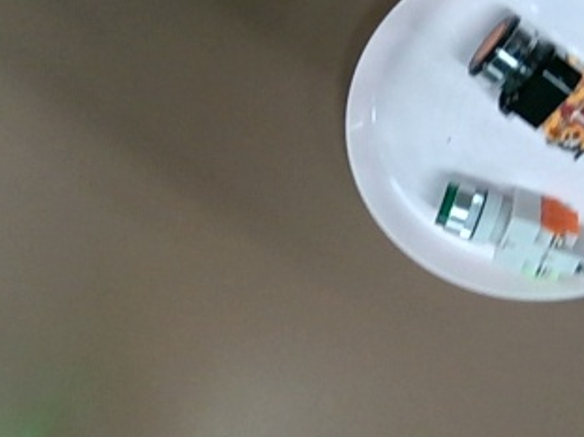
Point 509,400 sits 44.3 centimetres from the camera.
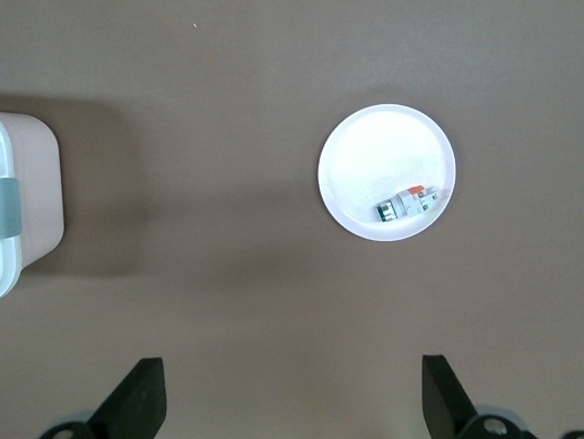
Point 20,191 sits 50.2 centimetres from the camera.
